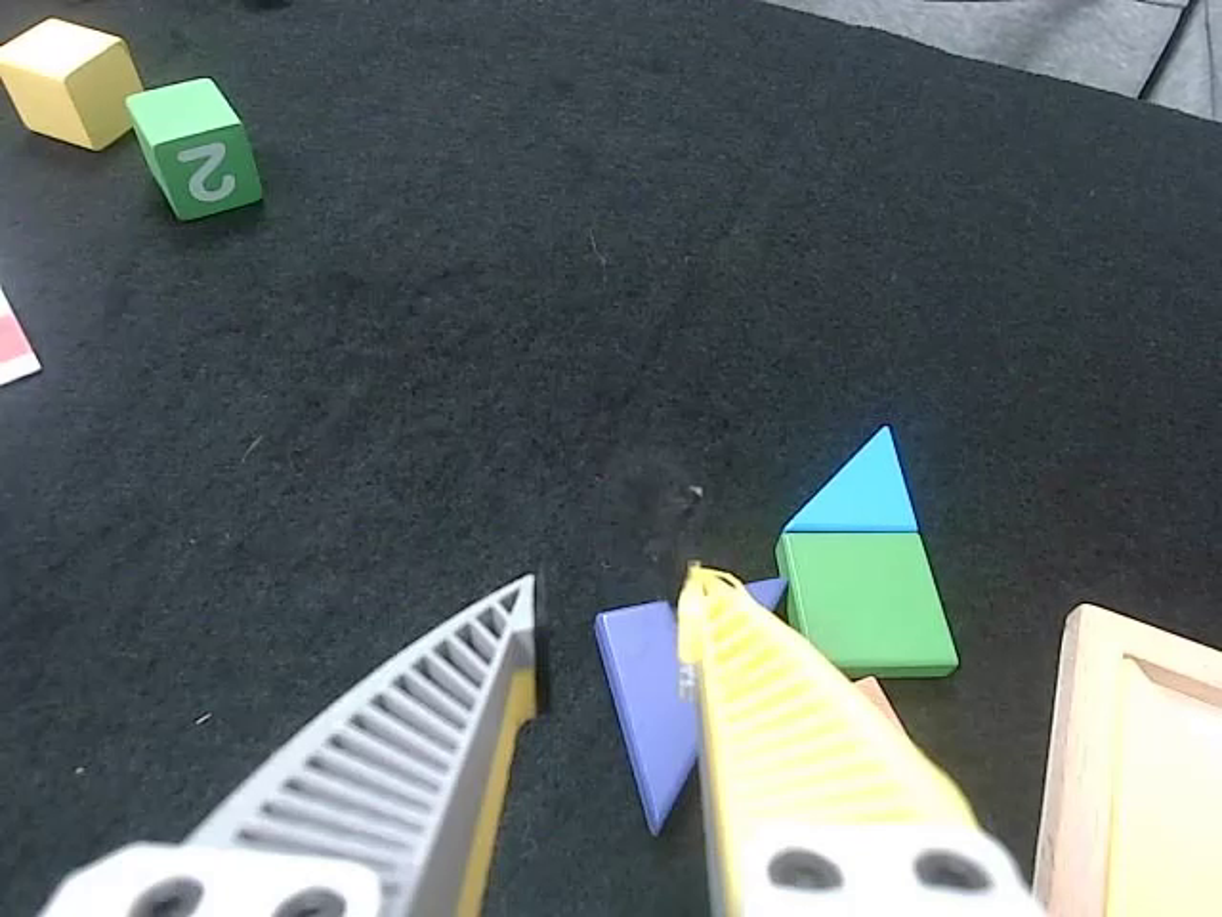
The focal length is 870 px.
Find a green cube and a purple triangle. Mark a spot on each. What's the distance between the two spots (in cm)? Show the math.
Green cube: at (188, 128), depth ≈ 25.4 cm
Purple triangle: at (638, 639), depth ≈ 18.9 cm
Offset in the image plane ≈ 18.5 cm
Depth offset = 25.4 - 18.9 = 6.5 cm
Straight-line distance = √(offset in the image plane² + depth offset²) = √(18.5² + 6.5²) = 19.6 cm
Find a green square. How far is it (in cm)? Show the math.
Position in the image: (863, 593)
Edges: (789, 605), (940, 605)
Size in the image = 940 - 789 = 151 px
Real size ≈ 3.5 cm
Depth = focal length × real size / size in the image = 870 × 3.5 / 151 = 20.2 cm
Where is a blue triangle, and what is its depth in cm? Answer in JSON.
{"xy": [863, 497], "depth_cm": 21.5}
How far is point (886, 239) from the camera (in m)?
0.285
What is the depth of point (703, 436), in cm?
23.3
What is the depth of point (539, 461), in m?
0.225
